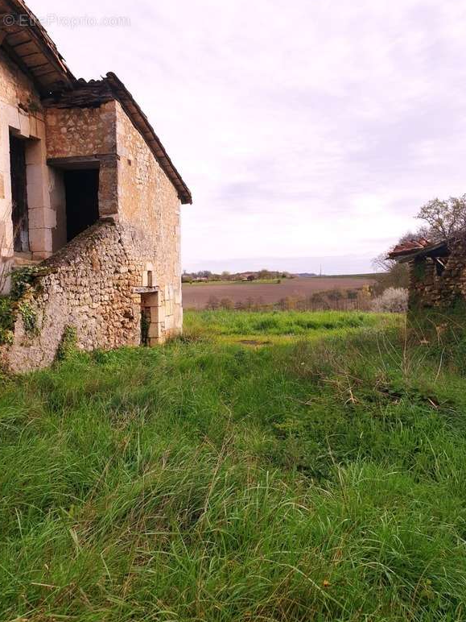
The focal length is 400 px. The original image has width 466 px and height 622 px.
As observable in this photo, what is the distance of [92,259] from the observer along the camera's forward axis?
716cm

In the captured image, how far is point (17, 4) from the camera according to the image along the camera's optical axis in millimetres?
6130

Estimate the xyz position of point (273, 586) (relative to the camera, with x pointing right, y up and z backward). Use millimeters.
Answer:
(199, -1360, -1949)

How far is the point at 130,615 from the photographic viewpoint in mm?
1780

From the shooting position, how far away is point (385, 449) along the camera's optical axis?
363 centimetres

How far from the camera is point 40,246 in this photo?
7783 millimetres

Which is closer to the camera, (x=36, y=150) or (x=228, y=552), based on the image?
(x=228, y=552)

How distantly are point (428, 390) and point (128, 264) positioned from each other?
20.6 ft

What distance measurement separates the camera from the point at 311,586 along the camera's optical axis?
1.96m

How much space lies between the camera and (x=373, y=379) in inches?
189

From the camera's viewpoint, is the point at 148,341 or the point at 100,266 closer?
the point at 100,266

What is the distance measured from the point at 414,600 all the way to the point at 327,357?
4.18 metres

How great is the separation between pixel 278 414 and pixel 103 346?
425cm

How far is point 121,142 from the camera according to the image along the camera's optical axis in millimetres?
8040

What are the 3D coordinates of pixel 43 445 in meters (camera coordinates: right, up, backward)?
(-1.53, -1.08, -3.16)

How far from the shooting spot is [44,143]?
7.87m

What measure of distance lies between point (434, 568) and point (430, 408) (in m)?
2.24

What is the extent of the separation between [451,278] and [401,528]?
6806mm

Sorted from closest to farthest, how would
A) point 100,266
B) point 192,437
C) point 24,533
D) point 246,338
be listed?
point 24,533 < point 192,437 < point 100,266 < point 246,338

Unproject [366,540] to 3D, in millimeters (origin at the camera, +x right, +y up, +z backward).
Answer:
(777, -1333, -2297)

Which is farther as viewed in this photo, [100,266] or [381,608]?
[100,266]

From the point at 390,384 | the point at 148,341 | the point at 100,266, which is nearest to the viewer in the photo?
the point at 390,384

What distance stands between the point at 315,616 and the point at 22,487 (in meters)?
1.99
